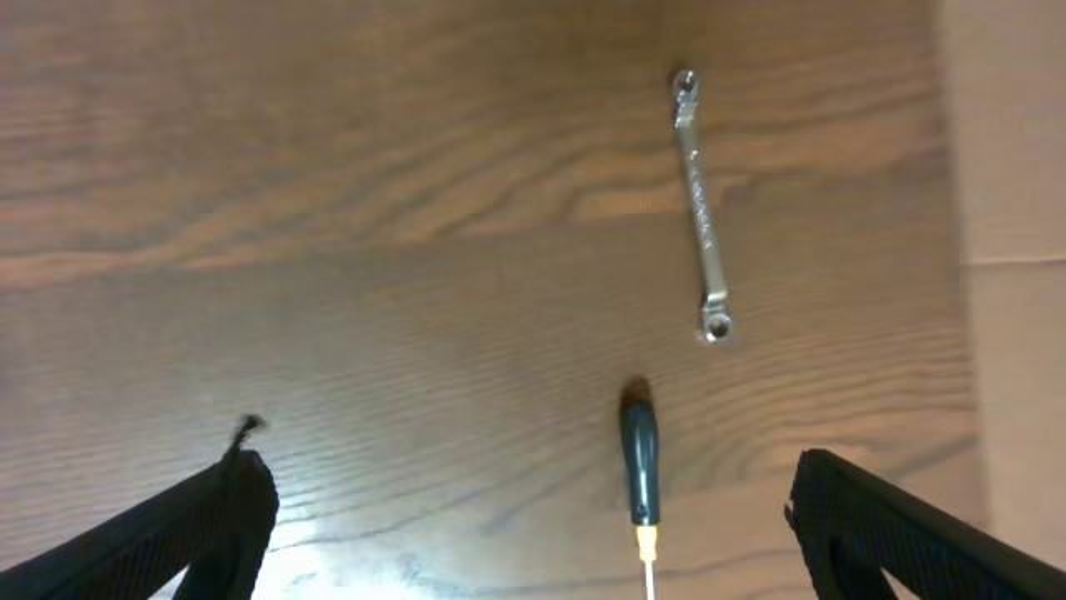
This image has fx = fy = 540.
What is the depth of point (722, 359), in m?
0.344
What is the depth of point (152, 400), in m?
0.292
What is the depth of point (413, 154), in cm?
31.1
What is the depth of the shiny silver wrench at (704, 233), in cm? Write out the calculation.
True span ≈ 16.8 cm
Opposite edges: (683, 70), (718, 340)
Apparent span = sqrt((718 - 683)^2 + (340 - 70)^2) = 272 px
Distance = focal length * true span / apparent span = 540 * 16.8 / 272 = 33.4 cm
